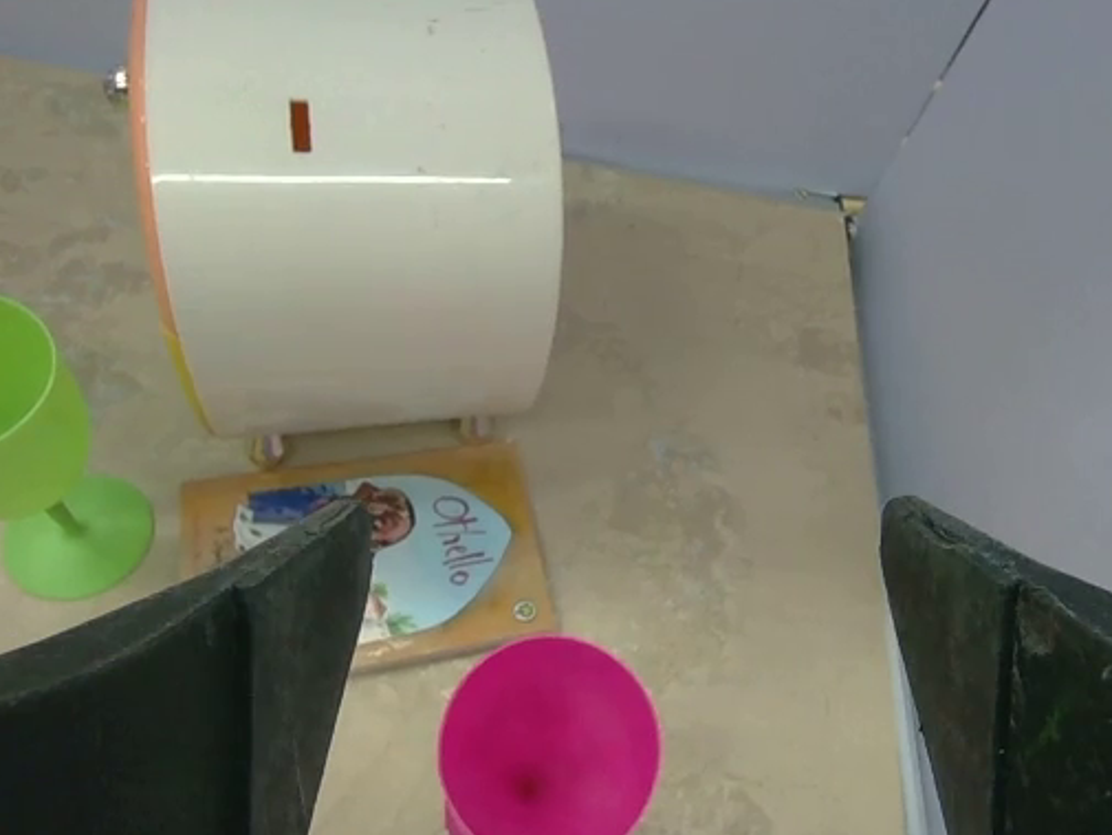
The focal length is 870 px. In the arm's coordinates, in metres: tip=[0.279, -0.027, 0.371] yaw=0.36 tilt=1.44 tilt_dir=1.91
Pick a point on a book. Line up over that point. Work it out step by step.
Book: pixel (456, 560)
Going straight down, the gripper lands at: (515, 785)
Gap right in the image ≈ -0.040 m
Gap up in the image ≈ 0.129 m
Image right, in the arm's axes = (cos(yaw), sin(yaw)) = (cos(0.36), sin(0.36)) = (0.936, 0.352)
Image up, in the arm's axes = (-sin(yaw), cos(yaw)) = (-0.352, 0.936)
Move = gap right × image right + gap up × image up = -0.040 × (0.936, 0.352) + 0.129 × (-0.352, 0.936) = (-0.083, 0.107) m
New position = tip + move = (0.279, -0.027) + (-0.083, 0.107) = (0.196, 0.080) m
Distance to move = √((-0.083)² + 0.107²) = 0.135 m
Lined up to begin with (within 0.02 m)? 0.135 ≥ 0.02, so no
